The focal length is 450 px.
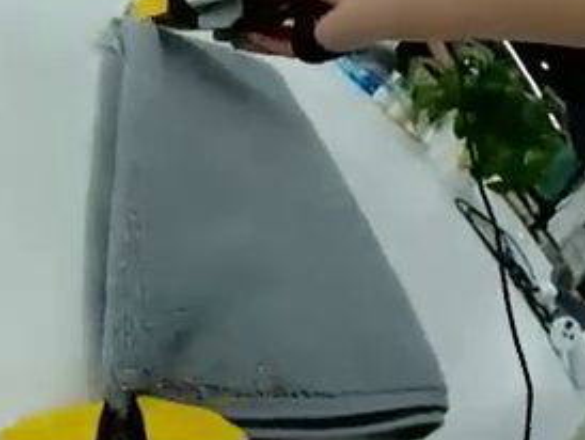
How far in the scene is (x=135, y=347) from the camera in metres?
0.12

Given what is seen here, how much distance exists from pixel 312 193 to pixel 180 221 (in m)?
0.11

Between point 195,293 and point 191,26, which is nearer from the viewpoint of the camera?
point 195,293

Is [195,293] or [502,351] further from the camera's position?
[502,351]

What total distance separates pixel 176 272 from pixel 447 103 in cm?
82.7

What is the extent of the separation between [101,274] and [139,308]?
3.4cm

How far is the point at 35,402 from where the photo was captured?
0.340 ft

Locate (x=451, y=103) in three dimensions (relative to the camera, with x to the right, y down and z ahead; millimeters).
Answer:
(331, -218, 850)

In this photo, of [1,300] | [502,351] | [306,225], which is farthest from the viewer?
[502,351]

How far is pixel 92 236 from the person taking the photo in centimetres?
16.4

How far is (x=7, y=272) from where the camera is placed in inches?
4.89

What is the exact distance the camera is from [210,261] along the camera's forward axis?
164mm

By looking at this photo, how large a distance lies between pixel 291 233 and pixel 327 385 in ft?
0.25

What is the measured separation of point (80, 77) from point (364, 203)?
267 millimetres

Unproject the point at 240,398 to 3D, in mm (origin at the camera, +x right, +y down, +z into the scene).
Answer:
(-13, 54, 131)

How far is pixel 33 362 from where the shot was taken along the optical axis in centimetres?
11.2

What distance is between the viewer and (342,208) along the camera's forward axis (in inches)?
10.79

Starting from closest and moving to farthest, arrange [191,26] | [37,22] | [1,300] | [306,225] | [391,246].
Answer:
[1,300] < [306,225] < [37,22] < [191,26] < [391,246]

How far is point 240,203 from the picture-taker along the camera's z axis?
20.5 cm

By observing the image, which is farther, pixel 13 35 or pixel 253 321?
pixel 13 35

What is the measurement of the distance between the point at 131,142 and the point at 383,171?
40.7 centimetres

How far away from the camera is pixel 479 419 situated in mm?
289

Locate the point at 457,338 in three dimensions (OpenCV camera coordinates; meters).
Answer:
(0.144, 0.096, 0.353)
